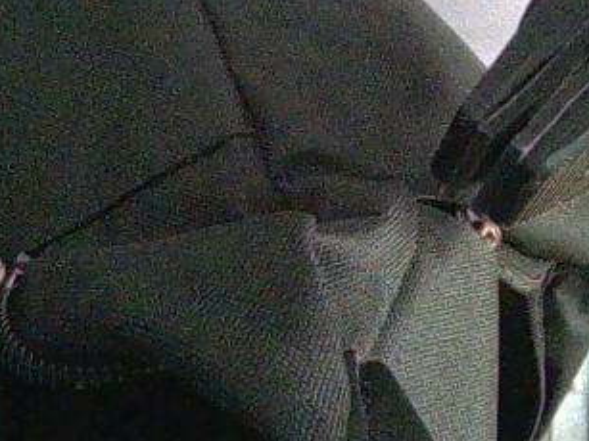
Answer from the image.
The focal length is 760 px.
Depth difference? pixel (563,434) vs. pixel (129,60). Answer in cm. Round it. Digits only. 63
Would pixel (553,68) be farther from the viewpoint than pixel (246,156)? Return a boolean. false
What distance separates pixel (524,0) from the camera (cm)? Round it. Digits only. 70
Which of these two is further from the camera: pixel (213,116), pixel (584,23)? pixel (213,116)
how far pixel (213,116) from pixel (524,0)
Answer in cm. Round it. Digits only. 63
